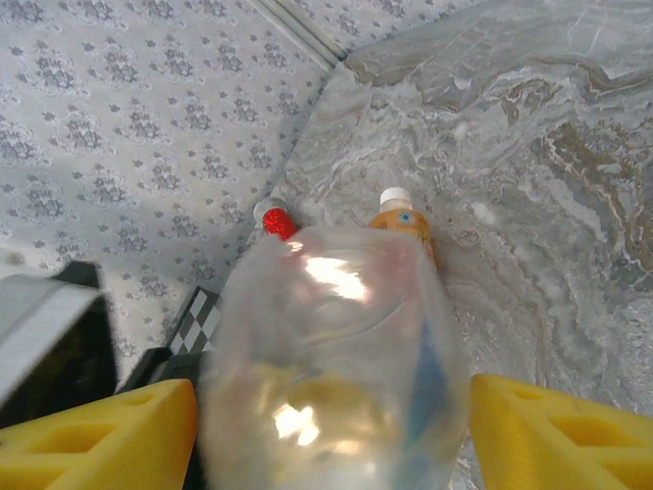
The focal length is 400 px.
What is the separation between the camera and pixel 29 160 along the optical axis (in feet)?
1.821

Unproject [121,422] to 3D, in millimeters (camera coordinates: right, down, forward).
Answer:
(-36, 31, 69)

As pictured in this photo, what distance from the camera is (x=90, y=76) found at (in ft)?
1.887

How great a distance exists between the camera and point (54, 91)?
55.6 centimetres

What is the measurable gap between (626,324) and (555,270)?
0.057 meters

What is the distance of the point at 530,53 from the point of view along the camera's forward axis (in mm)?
386

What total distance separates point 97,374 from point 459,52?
1.634 ft

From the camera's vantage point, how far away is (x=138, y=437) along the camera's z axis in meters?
0.067

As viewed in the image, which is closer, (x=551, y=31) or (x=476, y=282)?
(x=476, y=282)

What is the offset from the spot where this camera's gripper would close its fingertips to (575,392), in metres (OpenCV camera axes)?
(0.152, 0.055, 0.150)

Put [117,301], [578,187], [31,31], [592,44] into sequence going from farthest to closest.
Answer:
[117,301], [31,31], [592,44], [578,187]

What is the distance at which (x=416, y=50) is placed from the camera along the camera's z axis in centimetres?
54.4

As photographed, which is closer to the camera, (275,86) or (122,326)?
(122,326)

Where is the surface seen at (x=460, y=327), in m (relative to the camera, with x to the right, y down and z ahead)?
(0.107, 0.066, 0.321)

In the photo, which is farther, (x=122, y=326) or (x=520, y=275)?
(x=122, y=326)

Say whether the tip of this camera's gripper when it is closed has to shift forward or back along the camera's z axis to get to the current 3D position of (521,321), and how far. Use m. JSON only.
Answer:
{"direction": "forward", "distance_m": 0.193}

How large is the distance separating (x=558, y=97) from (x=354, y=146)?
27.4 cm

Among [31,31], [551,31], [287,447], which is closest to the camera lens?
[287,447]

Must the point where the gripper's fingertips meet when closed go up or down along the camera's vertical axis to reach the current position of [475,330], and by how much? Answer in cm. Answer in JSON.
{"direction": "down", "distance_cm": 3.1}

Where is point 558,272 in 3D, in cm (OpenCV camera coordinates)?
(16.4, 1.9, 28.1)

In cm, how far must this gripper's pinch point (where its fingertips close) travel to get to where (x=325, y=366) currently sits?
0.7

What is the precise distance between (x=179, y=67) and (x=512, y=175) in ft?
1.786

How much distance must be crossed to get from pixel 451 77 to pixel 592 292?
0.306 m

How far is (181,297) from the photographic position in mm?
702

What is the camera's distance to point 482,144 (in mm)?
384

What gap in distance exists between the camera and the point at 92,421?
70mm

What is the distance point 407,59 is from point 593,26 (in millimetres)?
250
